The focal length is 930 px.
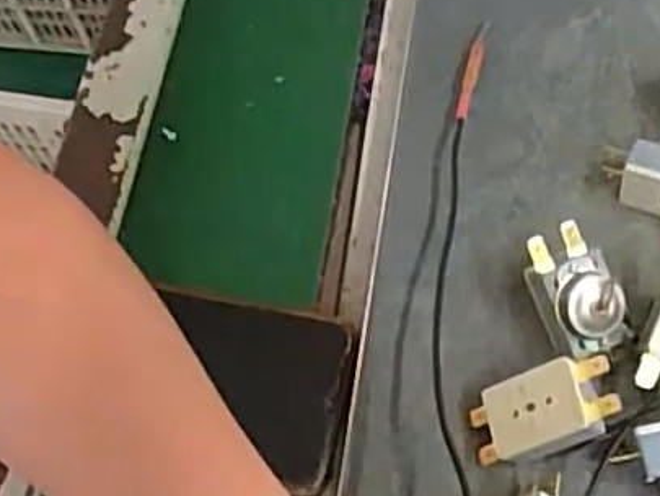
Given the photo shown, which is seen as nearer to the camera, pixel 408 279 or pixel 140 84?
pixel 408 279

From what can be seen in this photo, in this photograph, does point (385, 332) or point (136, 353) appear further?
point (385, 332)

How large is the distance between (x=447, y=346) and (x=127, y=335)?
13.8 centimetres

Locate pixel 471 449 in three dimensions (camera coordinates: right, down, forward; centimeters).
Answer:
(5.5, 7.8, 35.9)

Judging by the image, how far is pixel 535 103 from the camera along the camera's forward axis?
42.6cm

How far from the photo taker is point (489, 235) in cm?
39.6

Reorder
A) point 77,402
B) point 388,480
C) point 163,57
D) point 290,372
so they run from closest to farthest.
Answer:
point 77,402, point 388,480, point 290,372, point 163,57

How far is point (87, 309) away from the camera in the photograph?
300 millimetres

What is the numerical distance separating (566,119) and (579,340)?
11.6 centimetres

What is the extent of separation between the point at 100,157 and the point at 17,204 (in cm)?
14.0

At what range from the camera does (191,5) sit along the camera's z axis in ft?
1.617

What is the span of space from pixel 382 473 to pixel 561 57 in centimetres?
21.3

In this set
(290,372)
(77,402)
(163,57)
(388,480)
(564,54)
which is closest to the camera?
(77,402)

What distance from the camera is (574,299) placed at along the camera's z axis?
34.8cm

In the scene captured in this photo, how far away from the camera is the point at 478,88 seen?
16.88 inches

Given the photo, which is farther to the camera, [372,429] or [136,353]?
[372,429]

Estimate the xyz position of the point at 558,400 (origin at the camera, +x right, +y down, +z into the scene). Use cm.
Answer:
(8.2, 5.5, 33.3)

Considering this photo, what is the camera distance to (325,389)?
389 millimetres

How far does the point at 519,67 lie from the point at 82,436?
0.261m

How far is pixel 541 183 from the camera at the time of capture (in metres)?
0.408

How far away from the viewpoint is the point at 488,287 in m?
0.385

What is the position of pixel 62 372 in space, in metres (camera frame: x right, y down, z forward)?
(-0.082, 0.038, 0.291)

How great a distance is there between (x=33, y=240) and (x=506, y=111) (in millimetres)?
222
